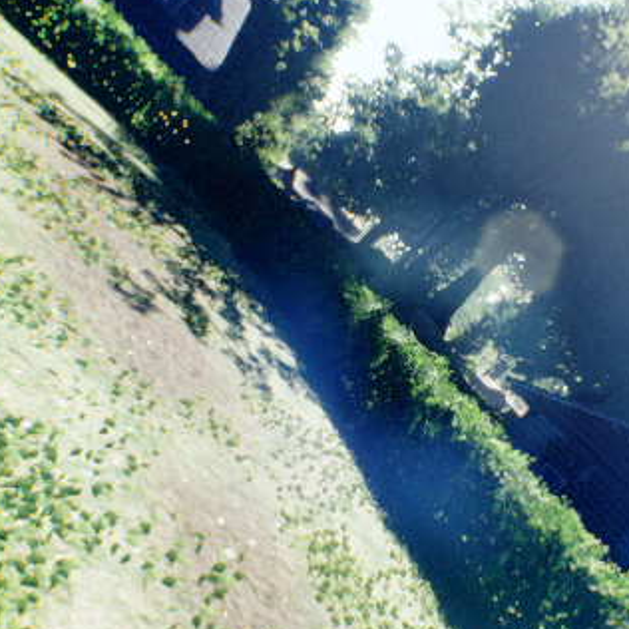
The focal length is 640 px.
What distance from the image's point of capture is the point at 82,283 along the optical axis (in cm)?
883

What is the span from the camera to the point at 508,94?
4471 cm

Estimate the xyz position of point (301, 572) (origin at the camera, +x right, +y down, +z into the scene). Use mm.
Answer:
(-97, 2754, 6727)

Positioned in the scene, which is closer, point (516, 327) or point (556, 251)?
point (556, 251)

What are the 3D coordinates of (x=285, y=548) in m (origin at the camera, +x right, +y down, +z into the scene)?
(-0.27, 2.54, 6.88)

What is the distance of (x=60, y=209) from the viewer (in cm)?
1034

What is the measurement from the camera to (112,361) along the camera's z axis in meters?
7.81

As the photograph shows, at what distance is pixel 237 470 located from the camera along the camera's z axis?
25.1 ft

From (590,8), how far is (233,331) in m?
42.4

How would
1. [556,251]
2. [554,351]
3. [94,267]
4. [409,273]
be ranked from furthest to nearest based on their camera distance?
1. [554,351]
2. [556,251]
3. [409,273]
4. [94,267]

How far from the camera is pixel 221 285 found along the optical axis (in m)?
15.2

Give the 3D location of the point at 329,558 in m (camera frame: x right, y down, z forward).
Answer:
(0.22, 2.93, 7.53)

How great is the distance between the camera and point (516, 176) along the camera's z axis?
3787 cm

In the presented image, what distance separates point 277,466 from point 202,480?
1967 mm

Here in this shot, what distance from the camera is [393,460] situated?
1312 centimetres

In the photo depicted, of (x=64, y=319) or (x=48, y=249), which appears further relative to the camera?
(x=48, y=249)

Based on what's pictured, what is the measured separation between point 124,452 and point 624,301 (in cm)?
4870

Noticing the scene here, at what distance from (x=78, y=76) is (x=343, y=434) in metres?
16.5

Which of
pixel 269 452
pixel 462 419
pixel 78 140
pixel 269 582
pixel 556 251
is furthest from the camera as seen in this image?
pixel 556 251

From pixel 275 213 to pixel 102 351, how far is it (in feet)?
56.9

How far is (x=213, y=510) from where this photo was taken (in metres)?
6.42

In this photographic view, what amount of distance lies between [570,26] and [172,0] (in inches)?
1016

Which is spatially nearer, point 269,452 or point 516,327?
point 269,452
